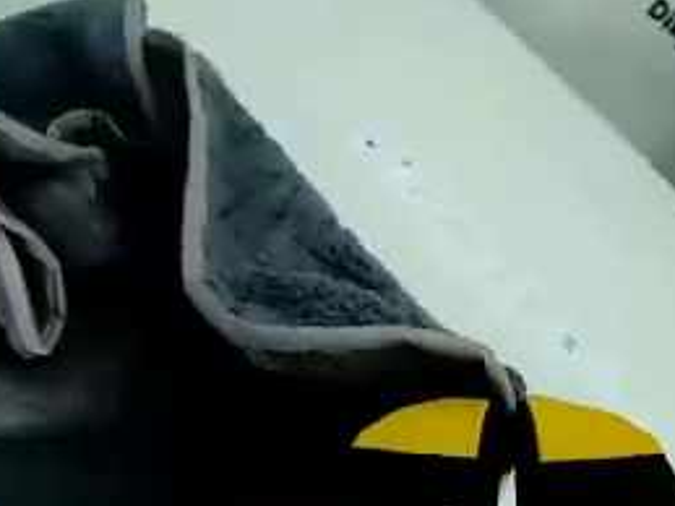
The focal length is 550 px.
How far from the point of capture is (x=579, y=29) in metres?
2.25

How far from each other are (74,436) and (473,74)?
63.4 cm

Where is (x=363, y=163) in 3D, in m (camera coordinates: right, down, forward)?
(0.020, -0.070, 0.429)

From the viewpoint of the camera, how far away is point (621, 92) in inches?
87.82

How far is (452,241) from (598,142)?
480mm

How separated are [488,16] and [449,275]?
0.72 meters

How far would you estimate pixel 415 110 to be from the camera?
531 millimetres

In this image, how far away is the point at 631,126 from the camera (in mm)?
2253

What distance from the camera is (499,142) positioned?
0.58 metres

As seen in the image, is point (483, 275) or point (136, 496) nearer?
point (136, 496)

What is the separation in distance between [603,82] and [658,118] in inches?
12.55

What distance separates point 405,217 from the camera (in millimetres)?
410

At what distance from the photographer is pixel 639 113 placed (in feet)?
7.24

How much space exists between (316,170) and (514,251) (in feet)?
0.59

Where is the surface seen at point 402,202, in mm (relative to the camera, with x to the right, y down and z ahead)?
(50, -39, 420)

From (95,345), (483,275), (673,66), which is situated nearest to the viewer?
(95,345)

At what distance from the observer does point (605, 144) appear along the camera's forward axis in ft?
2.53

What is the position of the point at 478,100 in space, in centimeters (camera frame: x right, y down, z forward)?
(16.7, -18.3, 62.8)

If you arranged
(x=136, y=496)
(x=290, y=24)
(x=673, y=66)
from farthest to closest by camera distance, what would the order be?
(x=673, y=66) > (x=290, y=24) > (x=136, y=496)

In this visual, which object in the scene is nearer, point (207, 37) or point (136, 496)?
point (136, 496)

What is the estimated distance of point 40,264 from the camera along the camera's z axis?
0.21m

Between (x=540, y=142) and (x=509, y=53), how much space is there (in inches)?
10.77
